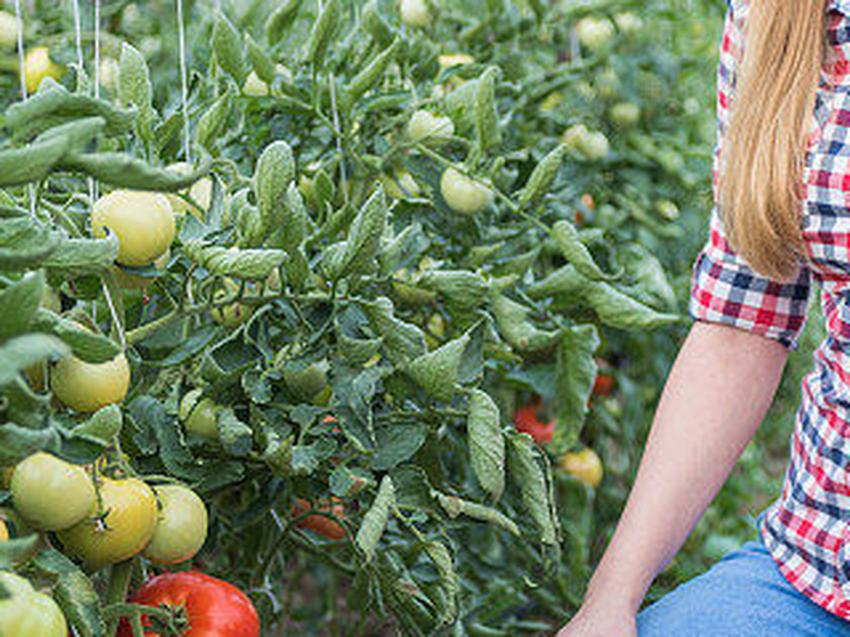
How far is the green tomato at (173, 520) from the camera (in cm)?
183.7
